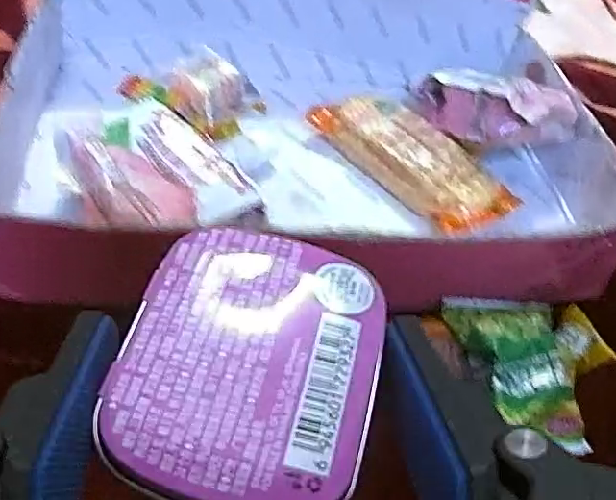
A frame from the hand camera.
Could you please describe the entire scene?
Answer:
A gripper with blue-lined jaws is positioned on either side of a shiny purple tin covered in small print. Behind it is an open box with a pale interior and a pink front, holding several wrapped snacks. More small packets, including green and yellow ones, lie outside the box on the right.
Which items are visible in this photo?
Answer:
Purple tin, open box, wrapped snacks, gripper jaws
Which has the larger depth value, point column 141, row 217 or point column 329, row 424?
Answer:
point column 141, row 217
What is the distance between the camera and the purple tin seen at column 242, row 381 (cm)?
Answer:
roughly 10.2 cm
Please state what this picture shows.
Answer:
The picture shows a gripper around a purple tin with a barcode, in front of an open box containing wrapped snacks.
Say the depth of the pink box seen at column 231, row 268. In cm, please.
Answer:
roughly 11.6 cm
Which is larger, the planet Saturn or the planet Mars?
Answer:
Saturn is much larger than Mars.
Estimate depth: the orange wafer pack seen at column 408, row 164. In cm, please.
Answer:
roughly 27.1 cm
